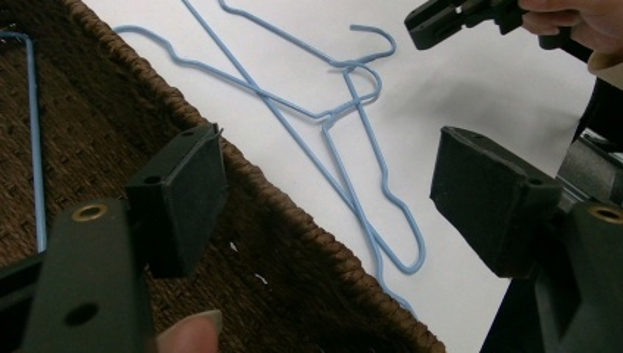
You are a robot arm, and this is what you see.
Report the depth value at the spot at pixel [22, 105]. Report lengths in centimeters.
24.1
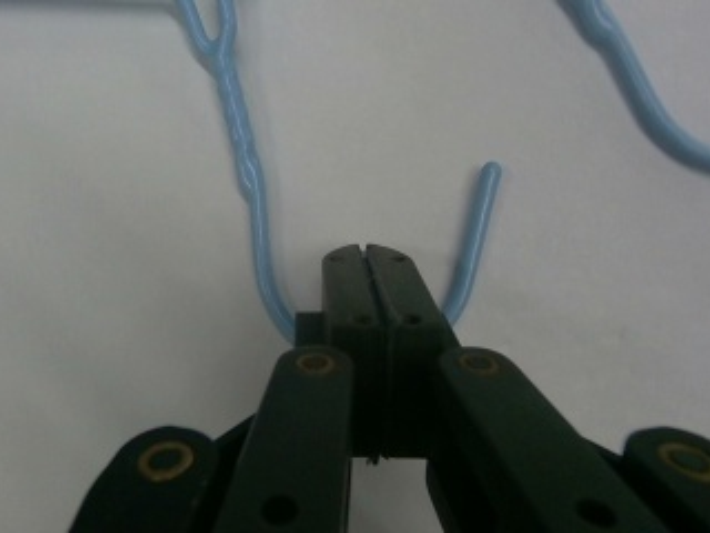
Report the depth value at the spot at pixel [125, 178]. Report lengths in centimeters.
11.7
